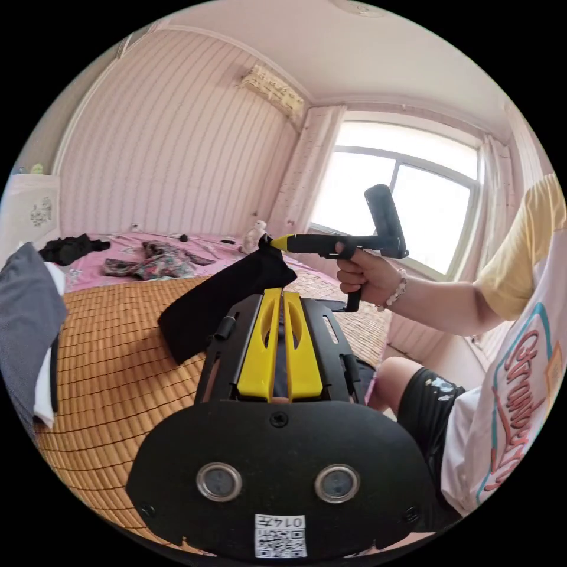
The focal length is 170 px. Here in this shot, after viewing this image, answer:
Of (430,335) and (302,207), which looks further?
(302,207)

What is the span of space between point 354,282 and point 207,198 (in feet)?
6.27

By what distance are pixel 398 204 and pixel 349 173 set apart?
766 millimetres

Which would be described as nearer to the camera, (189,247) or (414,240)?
(189,247)

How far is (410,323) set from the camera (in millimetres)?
1476

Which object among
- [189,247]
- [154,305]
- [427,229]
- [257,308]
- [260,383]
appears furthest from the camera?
[427,229]

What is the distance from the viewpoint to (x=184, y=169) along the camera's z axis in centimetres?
121.9

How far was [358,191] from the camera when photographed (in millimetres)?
1791

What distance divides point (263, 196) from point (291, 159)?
710 mm

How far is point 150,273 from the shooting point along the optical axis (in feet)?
1.93

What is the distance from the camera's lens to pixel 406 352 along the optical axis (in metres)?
1.51

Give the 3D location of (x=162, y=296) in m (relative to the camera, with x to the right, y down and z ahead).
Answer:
(-0.483, 0.028, 0.539)

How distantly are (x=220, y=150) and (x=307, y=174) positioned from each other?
111.1 centimetres

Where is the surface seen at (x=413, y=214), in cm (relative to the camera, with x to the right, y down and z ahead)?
(146.3, -85.8, 145.6)

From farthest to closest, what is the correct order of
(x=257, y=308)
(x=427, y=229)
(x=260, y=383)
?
(x=427, y=229)
(x=257, y=308)
(x=260, y=383)

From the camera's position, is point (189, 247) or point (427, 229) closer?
point (189, 247)

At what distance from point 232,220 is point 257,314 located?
2.11 m

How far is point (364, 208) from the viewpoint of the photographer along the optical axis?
70.90 inches

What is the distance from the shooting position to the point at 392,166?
57.92 inches

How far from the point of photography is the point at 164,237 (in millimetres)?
1216

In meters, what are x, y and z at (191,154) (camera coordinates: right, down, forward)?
(-0.956, -1.356, 1.176)

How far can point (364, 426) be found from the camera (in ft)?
0.14

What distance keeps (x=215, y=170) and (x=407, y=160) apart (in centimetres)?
225.9
